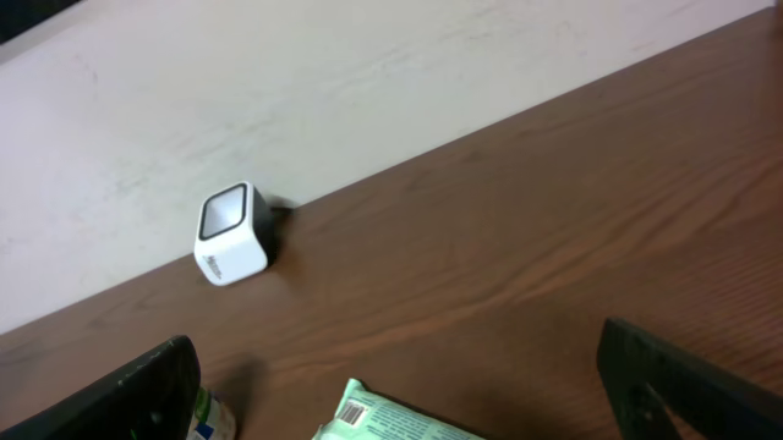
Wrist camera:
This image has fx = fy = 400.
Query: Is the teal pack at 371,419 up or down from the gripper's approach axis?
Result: It's down in the gripper's frame.
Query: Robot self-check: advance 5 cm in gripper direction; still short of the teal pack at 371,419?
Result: Yes
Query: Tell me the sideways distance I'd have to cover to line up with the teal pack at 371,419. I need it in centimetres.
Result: 1 cm left or so.
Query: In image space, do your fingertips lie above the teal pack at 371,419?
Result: Yes.
